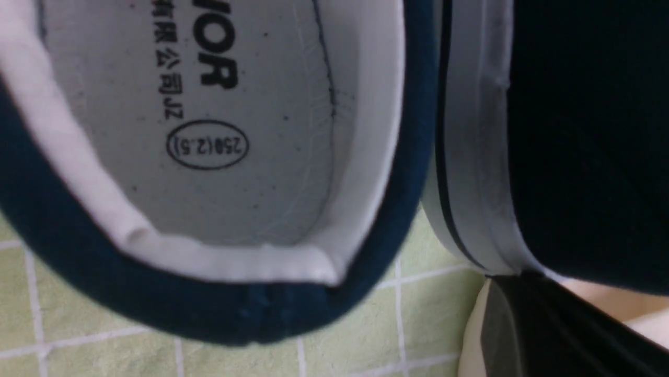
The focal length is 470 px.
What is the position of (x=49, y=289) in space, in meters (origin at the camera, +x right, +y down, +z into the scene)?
(-0.107, 0.035, 0.177)

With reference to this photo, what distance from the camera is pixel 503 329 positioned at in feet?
0.327

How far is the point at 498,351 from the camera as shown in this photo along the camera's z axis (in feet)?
0.335

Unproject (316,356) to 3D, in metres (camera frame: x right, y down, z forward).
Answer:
(-0.009, 0.071, 0.207)

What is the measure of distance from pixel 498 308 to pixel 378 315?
118 millimetres

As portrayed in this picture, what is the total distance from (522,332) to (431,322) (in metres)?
0.138

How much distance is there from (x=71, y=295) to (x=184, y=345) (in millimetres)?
46

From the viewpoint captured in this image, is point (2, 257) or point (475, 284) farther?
point (475, 284)

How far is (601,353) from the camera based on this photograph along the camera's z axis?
8.8 cm

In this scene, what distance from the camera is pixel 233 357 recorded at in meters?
0.196

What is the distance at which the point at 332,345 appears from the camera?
21.0 cm

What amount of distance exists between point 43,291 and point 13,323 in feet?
0.048

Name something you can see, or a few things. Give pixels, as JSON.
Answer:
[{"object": "soft canvas collar", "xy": [412, 156]}]

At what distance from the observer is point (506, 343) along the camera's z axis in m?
0.096

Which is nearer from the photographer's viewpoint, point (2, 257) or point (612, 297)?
point (2, 257)

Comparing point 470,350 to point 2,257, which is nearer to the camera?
point 2,257

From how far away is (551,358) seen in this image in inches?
3.38

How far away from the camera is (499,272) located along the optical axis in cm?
11.4
